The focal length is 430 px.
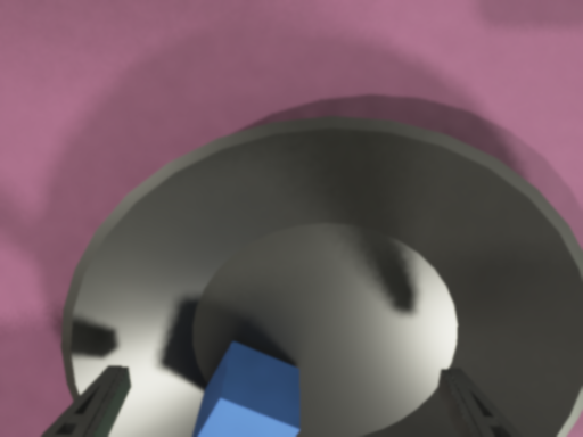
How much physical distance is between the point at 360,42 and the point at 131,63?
6.6 centimetres

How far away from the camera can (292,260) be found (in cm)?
14.3

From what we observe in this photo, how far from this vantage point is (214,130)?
0.132 meters

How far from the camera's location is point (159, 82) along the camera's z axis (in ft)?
0.415

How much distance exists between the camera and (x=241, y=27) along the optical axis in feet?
0.396

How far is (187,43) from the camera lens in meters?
0.123

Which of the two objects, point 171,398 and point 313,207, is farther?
point 171,398

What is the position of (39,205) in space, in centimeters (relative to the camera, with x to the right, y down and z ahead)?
(-8.3, -0.4, 14.2)

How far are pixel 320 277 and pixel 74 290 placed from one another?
76 millimetres

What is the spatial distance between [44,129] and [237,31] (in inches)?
2.63

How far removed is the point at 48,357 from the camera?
6.50 inches

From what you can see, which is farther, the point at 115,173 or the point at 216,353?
the point at 216,353

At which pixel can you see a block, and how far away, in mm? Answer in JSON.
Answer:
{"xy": [249, 397], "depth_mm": 135}

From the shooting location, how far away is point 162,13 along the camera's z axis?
0.120 meters

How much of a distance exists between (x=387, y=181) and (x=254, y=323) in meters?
0.070

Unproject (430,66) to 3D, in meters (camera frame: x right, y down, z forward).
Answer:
(0.040, -0.044, 0.124)

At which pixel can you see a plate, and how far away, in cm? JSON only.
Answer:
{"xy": [334, 282], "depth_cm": 14.6}

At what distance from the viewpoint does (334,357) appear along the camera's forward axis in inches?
6.23
